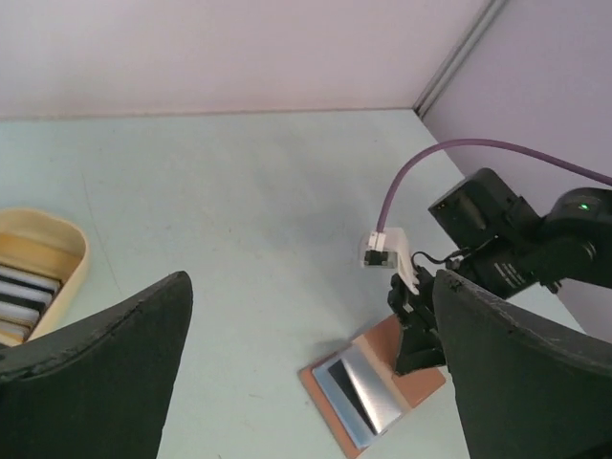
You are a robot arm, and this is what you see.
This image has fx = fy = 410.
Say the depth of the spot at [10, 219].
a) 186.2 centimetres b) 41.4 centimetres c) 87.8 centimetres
b
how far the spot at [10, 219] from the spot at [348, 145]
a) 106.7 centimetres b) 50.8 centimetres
b
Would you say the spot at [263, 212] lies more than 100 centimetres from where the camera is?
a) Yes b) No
b
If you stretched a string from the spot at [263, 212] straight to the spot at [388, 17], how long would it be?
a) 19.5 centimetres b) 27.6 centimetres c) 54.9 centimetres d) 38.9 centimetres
d
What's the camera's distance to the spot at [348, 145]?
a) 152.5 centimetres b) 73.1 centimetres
b
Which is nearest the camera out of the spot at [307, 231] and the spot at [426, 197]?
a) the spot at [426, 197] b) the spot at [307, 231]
b
